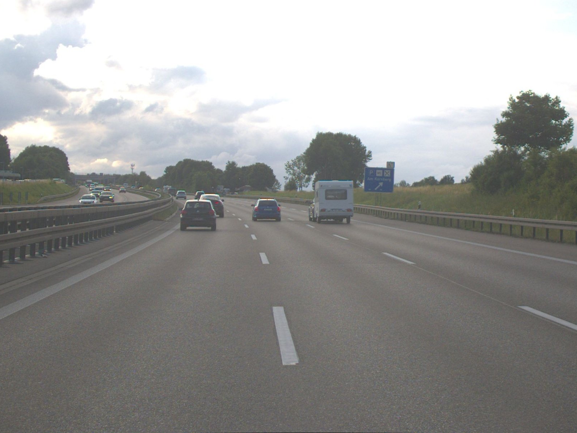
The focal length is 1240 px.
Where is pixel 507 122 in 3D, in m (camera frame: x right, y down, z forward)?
(14.13, -6.00, 79.45)

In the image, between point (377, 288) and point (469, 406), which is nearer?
point (469, 406)

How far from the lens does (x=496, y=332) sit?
14.0 meters

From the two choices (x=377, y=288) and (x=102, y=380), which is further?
(x=377, y=288)

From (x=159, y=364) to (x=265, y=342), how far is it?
6.56ft

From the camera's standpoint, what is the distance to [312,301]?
59.5 ft

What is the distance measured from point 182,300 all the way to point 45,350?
6045 millimetres

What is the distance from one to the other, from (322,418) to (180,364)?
2.96 metres

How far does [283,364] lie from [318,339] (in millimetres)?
2088

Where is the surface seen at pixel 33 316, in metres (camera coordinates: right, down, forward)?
(-3.21, 1.25, 15.63)

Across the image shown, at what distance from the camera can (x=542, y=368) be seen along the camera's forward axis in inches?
437

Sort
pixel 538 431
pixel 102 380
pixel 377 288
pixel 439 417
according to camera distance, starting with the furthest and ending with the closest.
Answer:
1. pixel 377 288
2. pixel 102 380
3. pixel 439 417
4. pixel 538 431

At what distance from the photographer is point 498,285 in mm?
21345

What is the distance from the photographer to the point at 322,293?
753 inches

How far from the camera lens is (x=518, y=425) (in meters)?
8.29

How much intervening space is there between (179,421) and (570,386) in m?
3.43

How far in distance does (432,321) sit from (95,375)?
5785 millimetres

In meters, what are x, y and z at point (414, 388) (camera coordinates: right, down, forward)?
(1.01, 1.36, 9.82)

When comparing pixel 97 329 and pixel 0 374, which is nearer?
pixel 0 374

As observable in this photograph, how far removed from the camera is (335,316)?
15.6 meters

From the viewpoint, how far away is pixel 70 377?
1037 cm

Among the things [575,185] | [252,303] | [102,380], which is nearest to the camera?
[102,380]

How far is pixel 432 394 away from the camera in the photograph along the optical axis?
958cm
